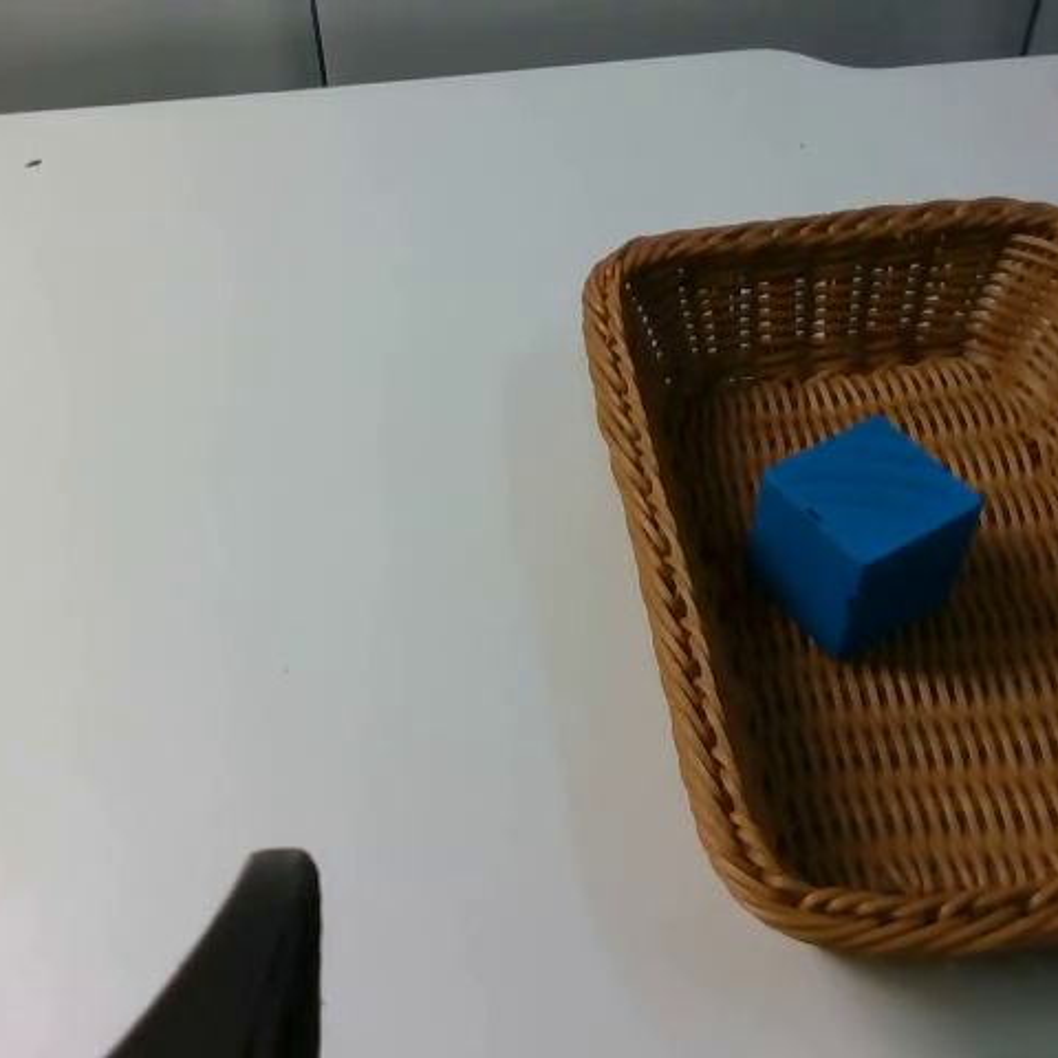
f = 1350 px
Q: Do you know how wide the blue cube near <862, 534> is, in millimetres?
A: 69 mm
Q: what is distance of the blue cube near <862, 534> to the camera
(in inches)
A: 17 in
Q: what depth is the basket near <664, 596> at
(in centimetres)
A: 42 cm
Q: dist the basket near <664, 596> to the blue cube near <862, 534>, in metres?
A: 0.07 m
